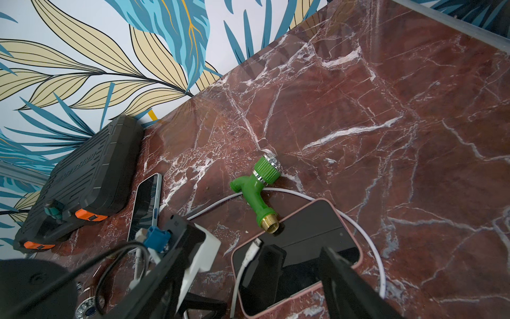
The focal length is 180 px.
[INFO] planar gripper move to the phone at <280, 275> (mm): right: 34 and down: 120
[INFO] forward gap from the jaw tips along the gripper's axis to the phone at <280, 275> (mm): 67
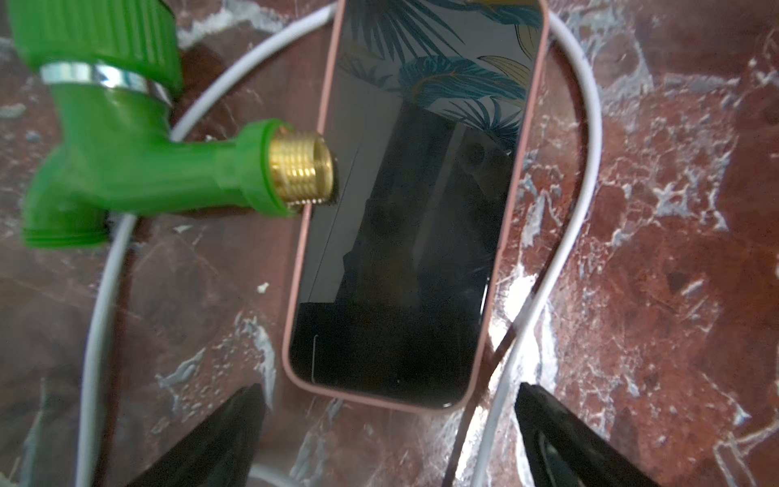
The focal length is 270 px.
[INFO] planar gripper move to the pink-cased phone at <539, 41> (mm): right: 54 and up: 104
[INFO] forward gap from the jaw tips along the gripper's axis to the pink-cased phone at <539, 41> (mm): 54
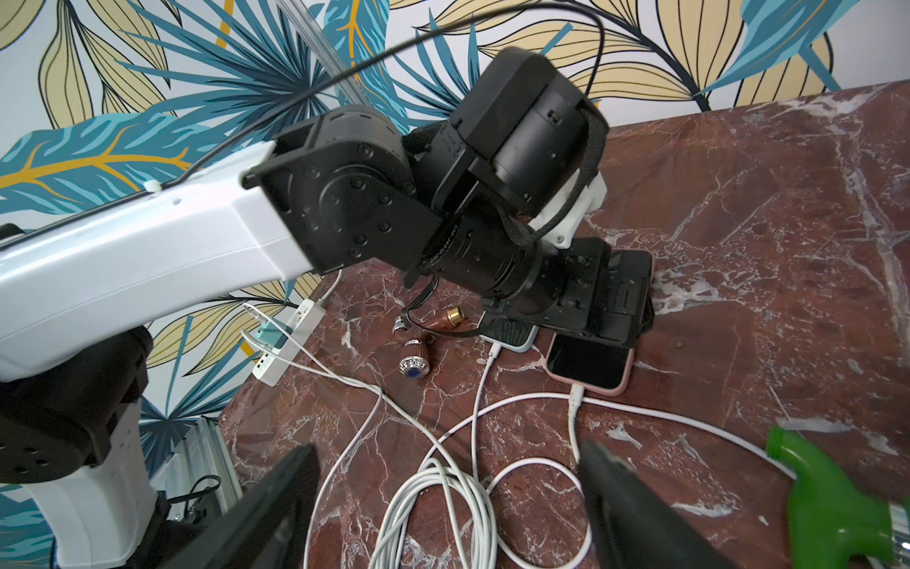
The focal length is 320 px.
[INFO] forward gap from the jaw tips along the gripper's axis to the phone at <592, 364> (mm): 172
